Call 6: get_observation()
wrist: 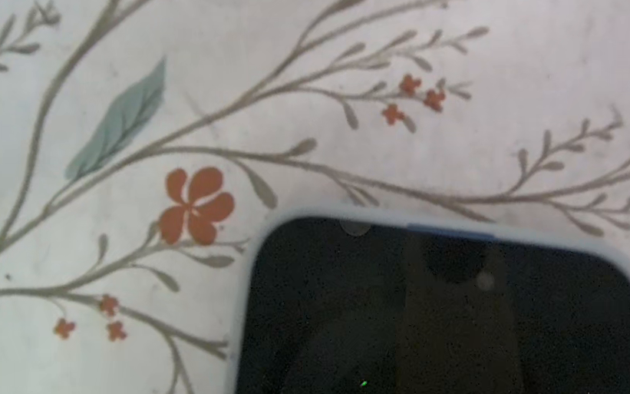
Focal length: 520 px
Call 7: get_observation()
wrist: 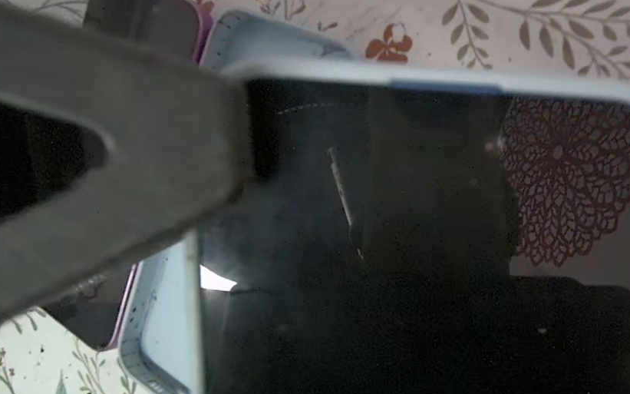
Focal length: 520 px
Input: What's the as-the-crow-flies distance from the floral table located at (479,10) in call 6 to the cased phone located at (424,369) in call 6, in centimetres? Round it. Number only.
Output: 7
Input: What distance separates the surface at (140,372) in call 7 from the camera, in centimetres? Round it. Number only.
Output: 24
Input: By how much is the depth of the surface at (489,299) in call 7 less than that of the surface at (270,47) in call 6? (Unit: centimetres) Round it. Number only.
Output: 4
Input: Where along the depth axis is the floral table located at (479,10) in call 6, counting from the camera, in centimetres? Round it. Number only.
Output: 10
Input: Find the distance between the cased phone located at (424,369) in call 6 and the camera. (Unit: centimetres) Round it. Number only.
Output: 9
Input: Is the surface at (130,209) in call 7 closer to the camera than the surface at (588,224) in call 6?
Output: Yes
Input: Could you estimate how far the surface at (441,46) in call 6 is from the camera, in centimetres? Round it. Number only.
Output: 10
